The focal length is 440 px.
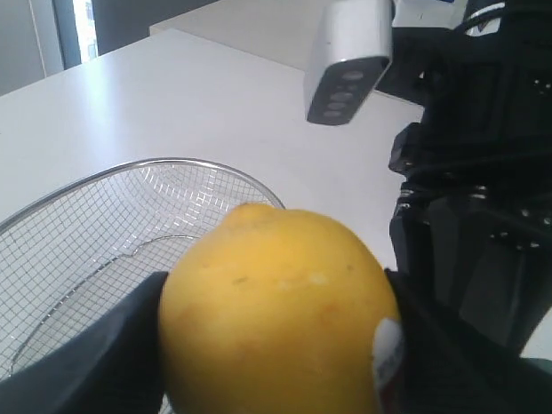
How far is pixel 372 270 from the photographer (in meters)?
0.099

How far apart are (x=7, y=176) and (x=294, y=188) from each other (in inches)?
11.53

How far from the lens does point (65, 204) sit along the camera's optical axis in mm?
342

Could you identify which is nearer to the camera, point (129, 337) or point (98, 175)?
point (129, 337)

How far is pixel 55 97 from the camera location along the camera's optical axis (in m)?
0.574

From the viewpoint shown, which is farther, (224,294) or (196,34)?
(196,34)

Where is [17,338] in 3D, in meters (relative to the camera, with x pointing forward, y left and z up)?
(0.314, 0.182, -0.093)

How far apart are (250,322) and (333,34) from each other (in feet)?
0.417

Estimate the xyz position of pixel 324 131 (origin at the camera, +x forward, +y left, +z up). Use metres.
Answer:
(0.583, -0.066, 0.102)

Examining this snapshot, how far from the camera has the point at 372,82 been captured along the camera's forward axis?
178mm

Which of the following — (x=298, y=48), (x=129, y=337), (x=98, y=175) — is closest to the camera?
(x=129, y=337)

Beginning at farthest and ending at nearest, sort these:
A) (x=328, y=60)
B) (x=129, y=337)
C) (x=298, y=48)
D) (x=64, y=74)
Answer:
(x=298, y=48) > (x=64, y=74) > (x=328, y=60) > (x=129, y=337)

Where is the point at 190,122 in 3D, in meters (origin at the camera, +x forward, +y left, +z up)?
(0.561, 0.110, 0.110)

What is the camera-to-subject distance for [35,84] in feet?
1.949

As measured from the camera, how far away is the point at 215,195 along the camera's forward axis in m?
0.392

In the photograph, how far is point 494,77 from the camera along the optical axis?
0.598ft

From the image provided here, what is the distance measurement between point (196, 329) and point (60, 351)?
24 mm

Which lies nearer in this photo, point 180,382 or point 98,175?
point 180,382

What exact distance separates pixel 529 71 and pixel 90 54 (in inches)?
37.92

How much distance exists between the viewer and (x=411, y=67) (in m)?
0.199

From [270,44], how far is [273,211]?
773 mm

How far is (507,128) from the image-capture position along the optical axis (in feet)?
0.571

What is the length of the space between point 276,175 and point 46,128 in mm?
279
